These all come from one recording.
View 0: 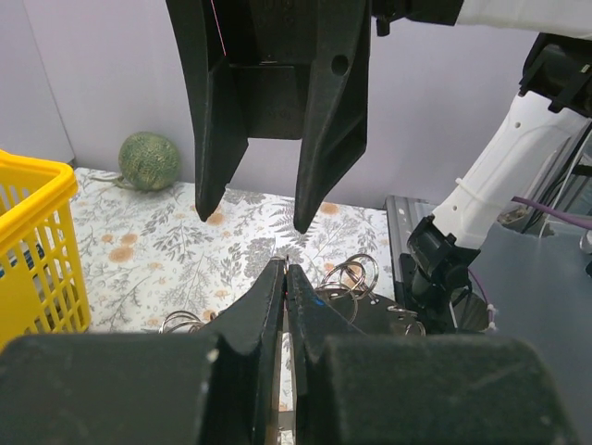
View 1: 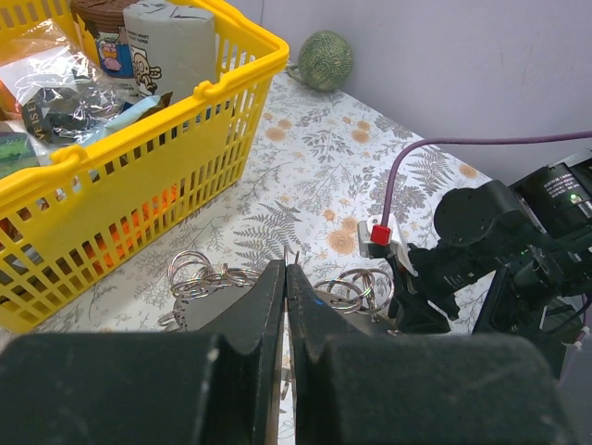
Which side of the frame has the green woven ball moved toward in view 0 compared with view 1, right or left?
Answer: Left.
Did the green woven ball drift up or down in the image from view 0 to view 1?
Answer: Up.
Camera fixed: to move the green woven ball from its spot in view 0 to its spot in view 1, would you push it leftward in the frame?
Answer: No.
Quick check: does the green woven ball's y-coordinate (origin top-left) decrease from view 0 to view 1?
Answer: Yes.
